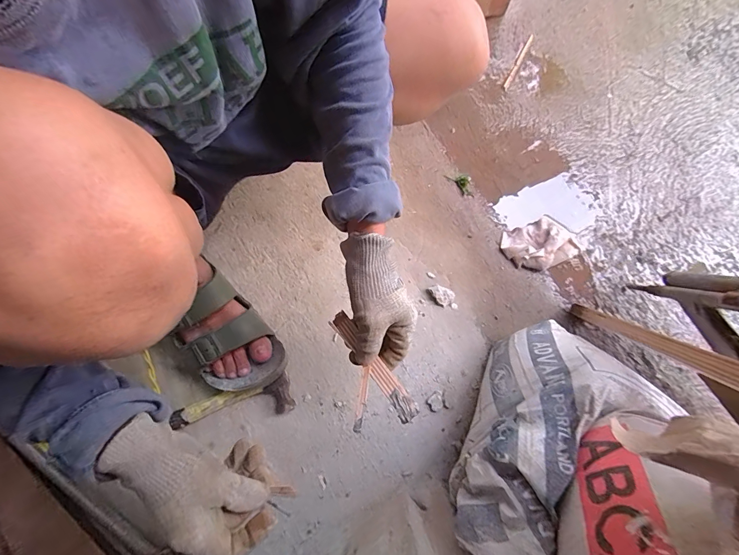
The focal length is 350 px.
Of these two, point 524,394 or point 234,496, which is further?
point 524,394

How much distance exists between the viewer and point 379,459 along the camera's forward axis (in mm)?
518

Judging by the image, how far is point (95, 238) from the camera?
123 millimetres

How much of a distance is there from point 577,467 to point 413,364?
266mm

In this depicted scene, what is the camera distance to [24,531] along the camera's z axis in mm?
455

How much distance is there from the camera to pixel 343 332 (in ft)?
1.35

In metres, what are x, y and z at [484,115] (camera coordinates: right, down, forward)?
(0.254, -0.357, 0.768)

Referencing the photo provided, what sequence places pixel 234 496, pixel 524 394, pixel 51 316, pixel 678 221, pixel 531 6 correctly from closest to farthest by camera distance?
pixel 51 316
pixel 234 496
pixel 524 394
pixel 678 221
pixel 531 6

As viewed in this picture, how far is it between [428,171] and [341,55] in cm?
43.4

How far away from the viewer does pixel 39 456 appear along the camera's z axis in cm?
47.3

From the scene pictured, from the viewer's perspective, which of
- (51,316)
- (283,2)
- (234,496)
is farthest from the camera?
(234,496)

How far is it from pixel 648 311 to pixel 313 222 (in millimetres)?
671

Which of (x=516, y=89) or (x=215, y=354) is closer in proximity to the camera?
(x=215, y=354)

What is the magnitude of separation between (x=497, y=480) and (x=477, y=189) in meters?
0.54

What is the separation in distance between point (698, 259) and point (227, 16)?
0.91 metres

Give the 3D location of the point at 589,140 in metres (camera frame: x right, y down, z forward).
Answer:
(0.470, -0.292, 0.747)

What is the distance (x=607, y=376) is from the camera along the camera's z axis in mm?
412

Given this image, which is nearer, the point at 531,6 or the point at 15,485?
the point at 15,485

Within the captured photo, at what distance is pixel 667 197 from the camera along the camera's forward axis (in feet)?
2.38

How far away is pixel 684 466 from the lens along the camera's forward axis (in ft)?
0.71

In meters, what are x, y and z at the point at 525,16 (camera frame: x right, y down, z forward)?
(0.367, -0.613, 0.818)

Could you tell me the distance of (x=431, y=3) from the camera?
0.36 m

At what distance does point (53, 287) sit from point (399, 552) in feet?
1.35
